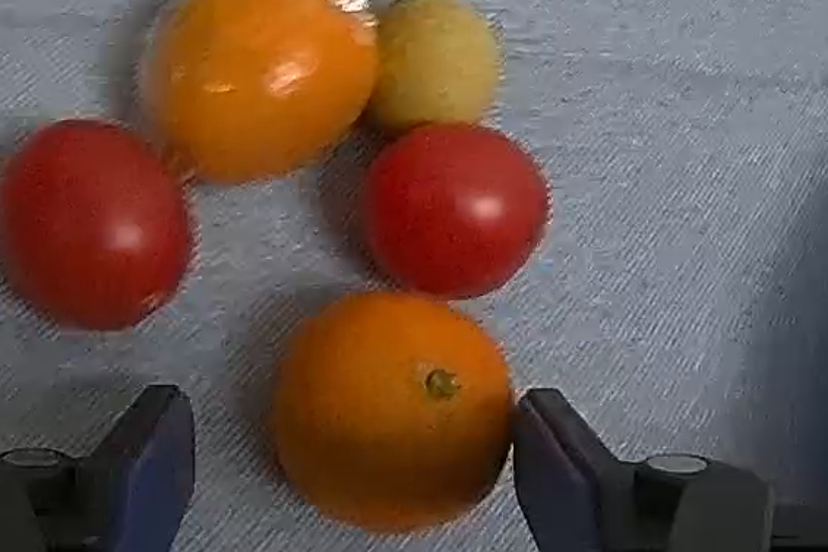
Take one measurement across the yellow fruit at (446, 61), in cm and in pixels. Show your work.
Physical span ≈ 2.3 cm
Edge pixels: (379, 61), (501, 61)
Apparent span = 501 - 379 = 122 px
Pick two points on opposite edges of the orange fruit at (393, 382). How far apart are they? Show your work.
Physical span ≈ 3.5 cm
Edge pixels: (382, 532), (400, 293)
Apparent span = √((400 - 382)² + (532 - 293)²) = 240 px
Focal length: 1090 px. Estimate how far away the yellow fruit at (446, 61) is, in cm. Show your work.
Depth = focal length × physical span / apparent span = 1090 × 2.3 / 122 = 20.5 cm
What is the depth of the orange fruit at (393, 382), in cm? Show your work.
Depth = focal length × physical span / apparent span = 1090 × 3.5 / 240 = 15.9 cm
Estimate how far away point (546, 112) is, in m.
0.221
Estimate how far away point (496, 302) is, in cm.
20.2
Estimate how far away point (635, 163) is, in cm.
22.2
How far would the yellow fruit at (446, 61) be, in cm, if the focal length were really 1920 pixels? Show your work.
Depth = focal length × physical span / apparent span = 1920 × 2.3 / 122 = 36.2 cm
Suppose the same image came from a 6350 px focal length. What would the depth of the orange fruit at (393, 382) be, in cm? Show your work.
Depth = focal length × physical span / apparent span = 6350 × 3.5 / 240 = 92.6 cm
